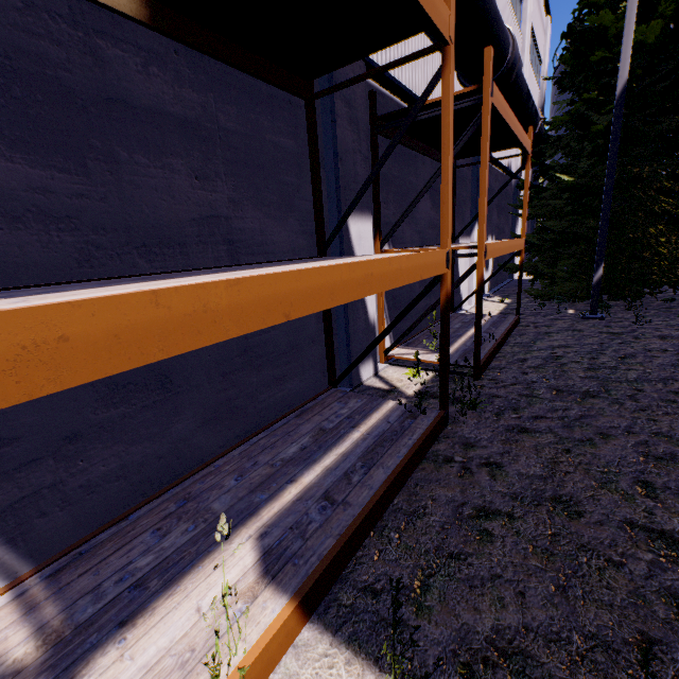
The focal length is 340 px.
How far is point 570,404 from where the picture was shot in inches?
188

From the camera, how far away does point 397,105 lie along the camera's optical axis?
6.53 m

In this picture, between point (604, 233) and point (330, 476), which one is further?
point (604, 233)

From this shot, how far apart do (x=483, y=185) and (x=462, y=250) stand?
622 cm

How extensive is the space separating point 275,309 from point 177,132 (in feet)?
8.38

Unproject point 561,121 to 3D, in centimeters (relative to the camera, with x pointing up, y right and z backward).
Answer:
(810, 826, -1261)

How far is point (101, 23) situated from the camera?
2.60 metres

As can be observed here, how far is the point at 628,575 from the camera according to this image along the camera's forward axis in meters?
2.38

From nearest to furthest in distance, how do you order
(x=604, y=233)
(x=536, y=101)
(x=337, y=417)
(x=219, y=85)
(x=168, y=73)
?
(x=168, y=73)
(x=219, y=85)
(x=337, y=417)
(x=604, y=233)
(x=536, y=101)

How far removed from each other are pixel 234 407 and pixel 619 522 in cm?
381

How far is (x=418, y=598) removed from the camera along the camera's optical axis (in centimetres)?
233

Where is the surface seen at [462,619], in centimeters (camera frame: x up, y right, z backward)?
(-180, 79, -219)

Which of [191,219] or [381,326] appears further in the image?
[381,326]

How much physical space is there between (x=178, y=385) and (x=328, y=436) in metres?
1.74

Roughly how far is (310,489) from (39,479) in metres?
2.10

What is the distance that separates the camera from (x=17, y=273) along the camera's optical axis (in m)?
2.34

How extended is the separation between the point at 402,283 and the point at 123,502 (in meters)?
3.17

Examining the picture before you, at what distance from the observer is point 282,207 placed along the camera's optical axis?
432 cm

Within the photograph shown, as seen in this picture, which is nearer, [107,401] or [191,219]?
[107,401]

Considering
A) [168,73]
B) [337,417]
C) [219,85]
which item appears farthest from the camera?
[337,417]

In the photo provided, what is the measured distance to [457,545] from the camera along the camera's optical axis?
2.71 m

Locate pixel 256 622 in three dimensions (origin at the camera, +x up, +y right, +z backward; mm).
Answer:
(-1706, -503, -2049)

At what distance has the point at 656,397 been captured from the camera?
15.8 feet
